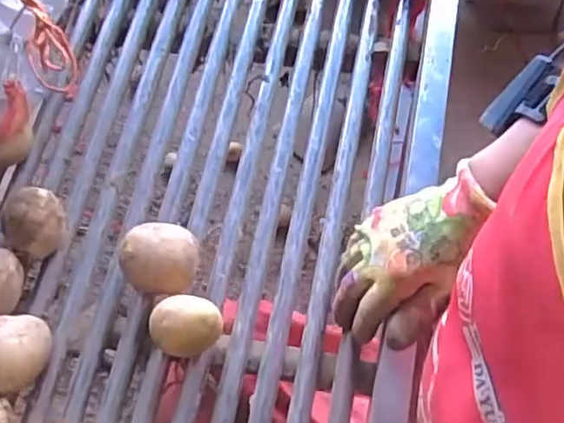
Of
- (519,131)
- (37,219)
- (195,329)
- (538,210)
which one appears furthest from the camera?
(37,219)

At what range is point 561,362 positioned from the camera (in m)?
0.234

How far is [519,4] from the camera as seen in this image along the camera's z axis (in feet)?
5.271

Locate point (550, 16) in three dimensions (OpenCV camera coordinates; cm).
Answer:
(71.5, -51.9, 163.8)

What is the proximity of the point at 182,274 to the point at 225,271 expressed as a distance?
0.178 ft

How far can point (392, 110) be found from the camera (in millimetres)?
607

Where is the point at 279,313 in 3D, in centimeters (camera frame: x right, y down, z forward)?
(-0.1, 8.8, 55.2)

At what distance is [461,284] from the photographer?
34.3 cm

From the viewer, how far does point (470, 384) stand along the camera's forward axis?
344 mm

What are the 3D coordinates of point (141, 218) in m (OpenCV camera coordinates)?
(-0.132, 0.005, 0.598)

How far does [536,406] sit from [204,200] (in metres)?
0.388

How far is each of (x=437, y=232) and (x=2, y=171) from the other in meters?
0.418

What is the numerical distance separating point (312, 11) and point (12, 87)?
1.004 ft

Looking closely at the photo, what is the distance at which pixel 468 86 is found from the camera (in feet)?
5.508

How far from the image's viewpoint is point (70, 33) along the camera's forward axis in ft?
2.273

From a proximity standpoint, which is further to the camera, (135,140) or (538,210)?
(135,140)

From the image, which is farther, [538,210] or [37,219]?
[37,219]

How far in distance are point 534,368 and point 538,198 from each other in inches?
2.84

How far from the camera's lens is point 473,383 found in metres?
0.341

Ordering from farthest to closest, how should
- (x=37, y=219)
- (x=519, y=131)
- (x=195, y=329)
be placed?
(x=37, y=219), (x=195, y=329), (x=519, y=131)

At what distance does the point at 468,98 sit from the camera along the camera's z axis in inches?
65.89

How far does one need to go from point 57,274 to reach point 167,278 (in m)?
0.156

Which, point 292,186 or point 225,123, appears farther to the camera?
point 292,186
